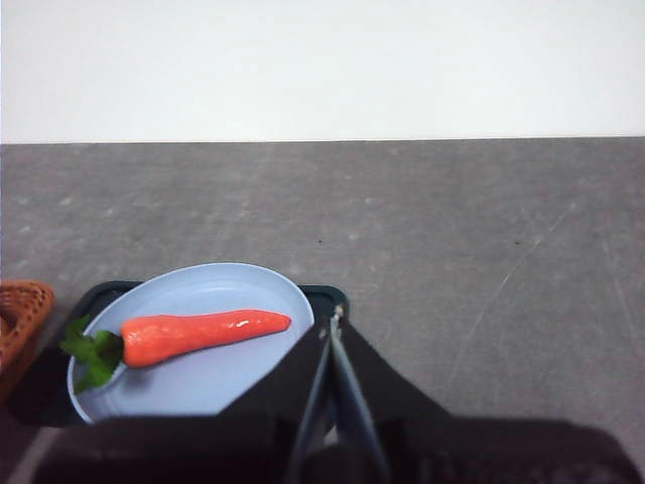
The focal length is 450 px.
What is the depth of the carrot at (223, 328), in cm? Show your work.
True span ≈ 13.7 cm
Edges: (123, 344), (290, 319)
Span in pixels = √((290 - 123)² + (344 - 319)²) = 169 px
Distance from the camera = focal length · true span / span in pixels = 450 · 13.7 / 169 = 36.5 cm
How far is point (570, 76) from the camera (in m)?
0.689
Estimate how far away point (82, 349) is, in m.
0.352
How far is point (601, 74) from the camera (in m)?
0.684
